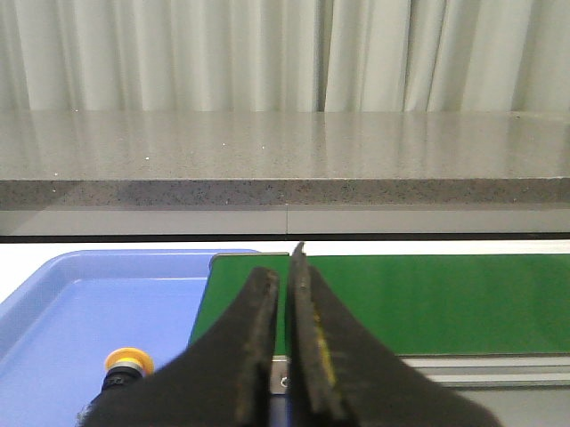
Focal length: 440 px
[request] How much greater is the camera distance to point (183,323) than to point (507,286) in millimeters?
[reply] 64 mm
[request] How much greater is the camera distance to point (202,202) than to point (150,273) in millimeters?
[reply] 90 mm
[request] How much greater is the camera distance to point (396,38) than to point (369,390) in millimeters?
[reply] 1047 mm
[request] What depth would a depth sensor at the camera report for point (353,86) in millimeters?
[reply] 1157 mm
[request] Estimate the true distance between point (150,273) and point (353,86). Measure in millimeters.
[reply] 811 mm
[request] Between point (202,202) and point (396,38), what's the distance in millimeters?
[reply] 753 mm
